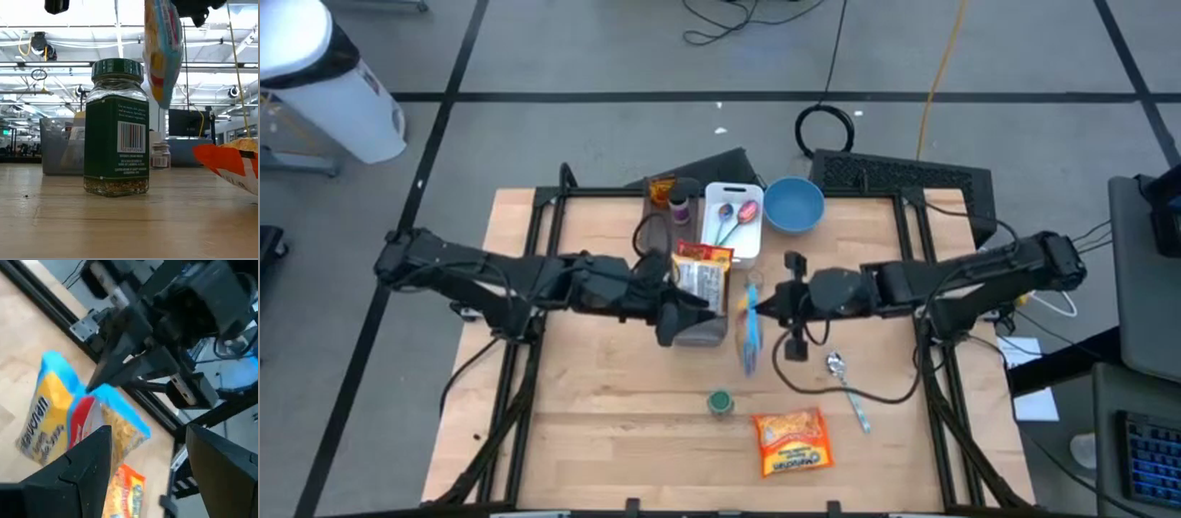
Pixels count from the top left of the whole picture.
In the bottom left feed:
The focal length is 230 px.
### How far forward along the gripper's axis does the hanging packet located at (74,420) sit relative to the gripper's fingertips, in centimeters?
Approx. 7.5 cm.

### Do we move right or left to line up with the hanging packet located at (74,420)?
Going by the photo, left.

